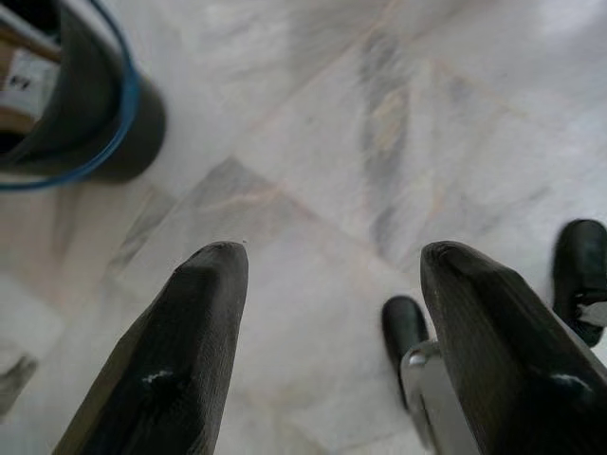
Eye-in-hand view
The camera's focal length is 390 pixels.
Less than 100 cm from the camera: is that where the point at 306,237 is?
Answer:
Yes
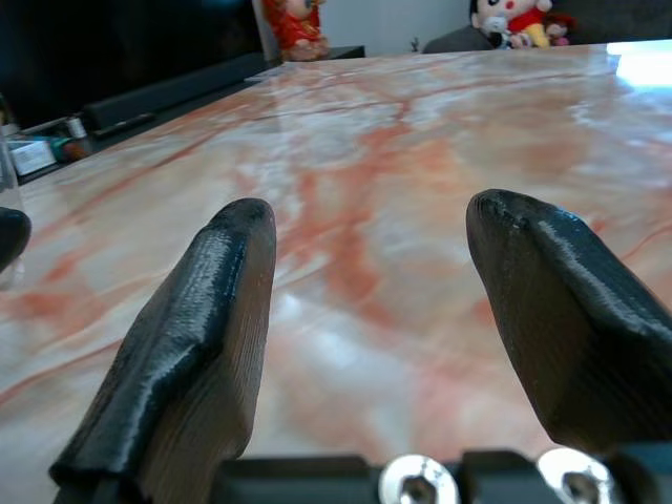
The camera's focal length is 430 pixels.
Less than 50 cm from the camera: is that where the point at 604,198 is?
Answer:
Yes
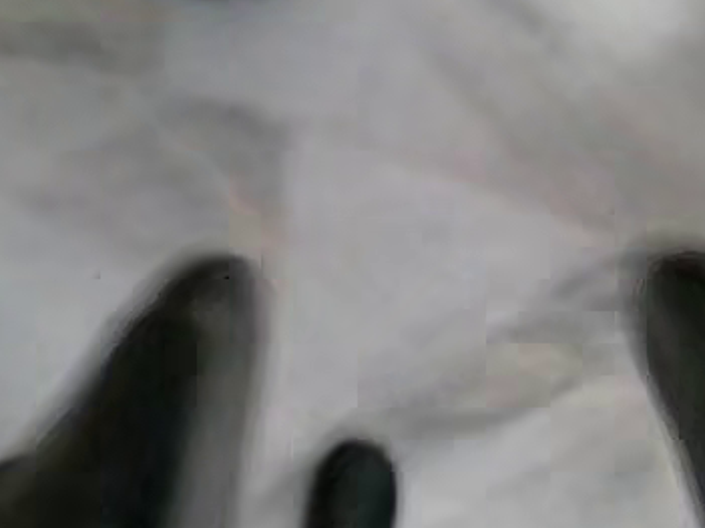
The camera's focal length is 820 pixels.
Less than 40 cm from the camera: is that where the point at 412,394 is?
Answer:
No
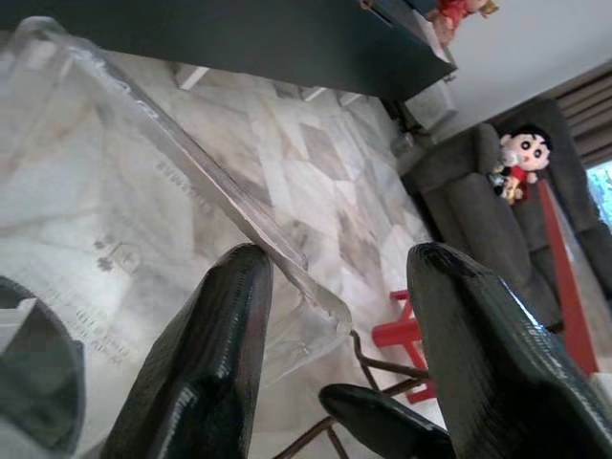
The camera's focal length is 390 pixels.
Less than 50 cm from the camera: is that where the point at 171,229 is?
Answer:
No
